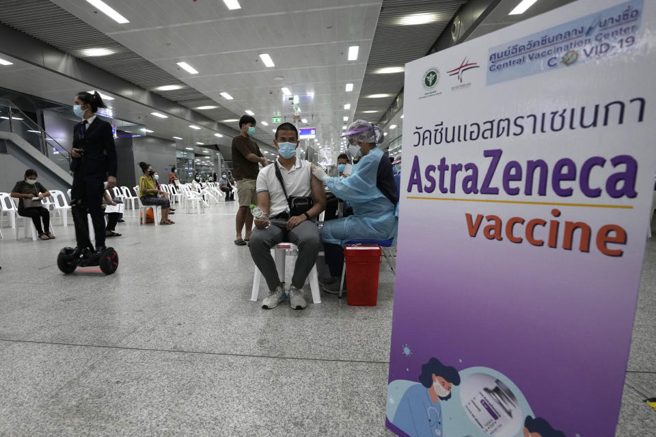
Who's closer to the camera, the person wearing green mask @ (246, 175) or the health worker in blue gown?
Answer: Pretty sure it's the health worker in blue gown.
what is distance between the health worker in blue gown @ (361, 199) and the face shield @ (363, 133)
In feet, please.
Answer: Best guess: 1.7 ft.
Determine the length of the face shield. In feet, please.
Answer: I'd say 1.1 ft.
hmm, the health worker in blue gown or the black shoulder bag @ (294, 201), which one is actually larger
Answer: In real life, the health worker in blue gown.
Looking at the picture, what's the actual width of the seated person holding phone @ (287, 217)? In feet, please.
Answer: 1.6 ft wide.
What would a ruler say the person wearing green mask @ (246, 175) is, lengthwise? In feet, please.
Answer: It's 5.3 ft long.
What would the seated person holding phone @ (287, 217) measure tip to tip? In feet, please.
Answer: Probably 4.6 ft.
